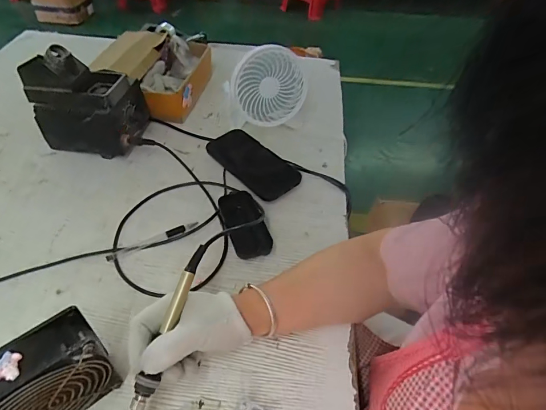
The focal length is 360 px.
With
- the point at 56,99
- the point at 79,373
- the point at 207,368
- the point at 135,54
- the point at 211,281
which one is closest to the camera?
the point at 79,373

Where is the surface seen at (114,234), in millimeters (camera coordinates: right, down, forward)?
(-219, 41, 480)

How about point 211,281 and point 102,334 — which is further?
point 211,281

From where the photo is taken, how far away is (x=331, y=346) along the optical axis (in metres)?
0.422

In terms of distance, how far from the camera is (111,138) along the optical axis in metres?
0.551

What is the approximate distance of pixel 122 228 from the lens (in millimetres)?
489

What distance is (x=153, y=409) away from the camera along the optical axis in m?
0.360

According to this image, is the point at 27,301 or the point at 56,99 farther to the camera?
the point at 56,99

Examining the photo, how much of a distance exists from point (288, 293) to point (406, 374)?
0.133 meters

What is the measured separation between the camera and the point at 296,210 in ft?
1.798

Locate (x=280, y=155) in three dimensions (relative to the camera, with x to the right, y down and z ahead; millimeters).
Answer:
(12, -82, 601)

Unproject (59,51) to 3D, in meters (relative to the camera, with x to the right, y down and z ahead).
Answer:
(-0.304, -0.218, 0.489)

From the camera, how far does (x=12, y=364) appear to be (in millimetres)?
258

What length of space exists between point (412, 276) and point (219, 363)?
0.235m

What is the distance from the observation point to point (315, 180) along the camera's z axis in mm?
584

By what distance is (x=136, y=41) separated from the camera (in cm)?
68.7

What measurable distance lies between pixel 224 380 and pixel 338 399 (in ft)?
0.397

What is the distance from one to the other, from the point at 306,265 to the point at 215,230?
0.502 feet

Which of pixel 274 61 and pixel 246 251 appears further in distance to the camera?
pixel 274 61

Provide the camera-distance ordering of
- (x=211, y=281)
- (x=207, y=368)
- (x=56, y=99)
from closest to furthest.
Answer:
(x=207, y=368) → (x=211, y=281) → (x=56, y=99)

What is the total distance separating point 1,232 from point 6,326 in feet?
0.477

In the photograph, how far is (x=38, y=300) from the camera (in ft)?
1.354

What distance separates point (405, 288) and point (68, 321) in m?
0.346
